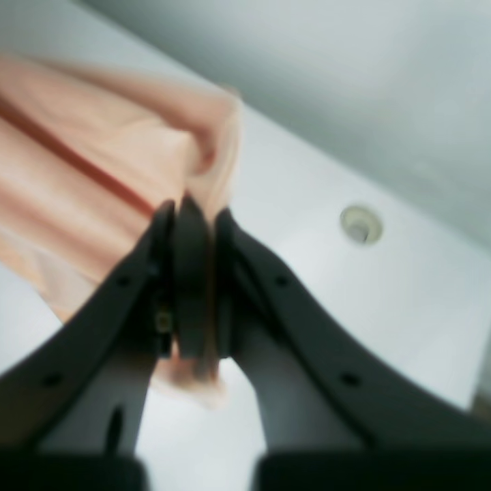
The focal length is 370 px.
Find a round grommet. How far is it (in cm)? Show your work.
Position in the image: (361, 224)
Endpoints: (345, 208), (377, 240)
Span in the image = √((377 - 345)² + (240 - 208)²) = 45 px
True span ≈ 6.6 cm
Distance from the camera = focal length · true span / span in the image = 370 · 6.6 / 45 = 54.3 cm
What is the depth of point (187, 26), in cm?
54.1
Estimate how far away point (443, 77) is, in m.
0.41
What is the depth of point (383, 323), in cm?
51.9
